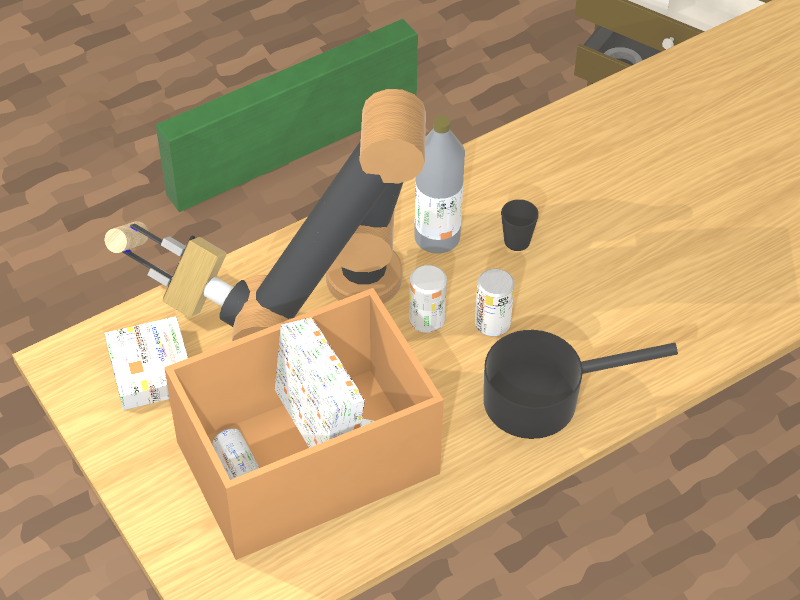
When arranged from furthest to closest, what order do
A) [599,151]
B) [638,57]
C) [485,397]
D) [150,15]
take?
[150,15]
[638,57]
[599,151]
[485,397]

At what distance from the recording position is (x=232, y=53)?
4745 mm

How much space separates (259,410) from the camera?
9.642 ft

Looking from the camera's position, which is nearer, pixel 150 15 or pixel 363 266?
pixel 363 266

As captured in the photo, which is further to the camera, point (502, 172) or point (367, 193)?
point (502, 172)

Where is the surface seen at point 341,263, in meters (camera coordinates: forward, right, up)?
(3.019, -0.105, 0.066)

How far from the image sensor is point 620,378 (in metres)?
3.008

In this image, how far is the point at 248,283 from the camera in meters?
3.007

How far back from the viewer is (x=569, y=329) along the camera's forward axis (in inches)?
121.11

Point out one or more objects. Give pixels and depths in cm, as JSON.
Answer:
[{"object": "bottle", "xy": [440, 190], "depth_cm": 304.9}, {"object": "cup", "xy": [518, 223], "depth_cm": 320.5}]

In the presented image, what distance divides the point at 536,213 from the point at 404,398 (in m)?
0.500

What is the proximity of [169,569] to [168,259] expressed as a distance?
63.80 inches

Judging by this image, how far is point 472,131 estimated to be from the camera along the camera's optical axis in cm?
456.1

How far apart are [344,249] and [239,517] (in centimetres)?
55.9

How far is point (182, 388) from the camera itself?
271.6 centimetres

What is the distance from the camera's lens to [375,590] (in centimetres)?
368.3

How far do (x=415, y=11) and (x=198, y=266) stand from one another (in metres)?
2.047

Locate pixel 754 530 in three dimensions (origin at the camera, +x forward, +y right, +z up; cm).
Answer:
(378.6, 80.0, -52.0)
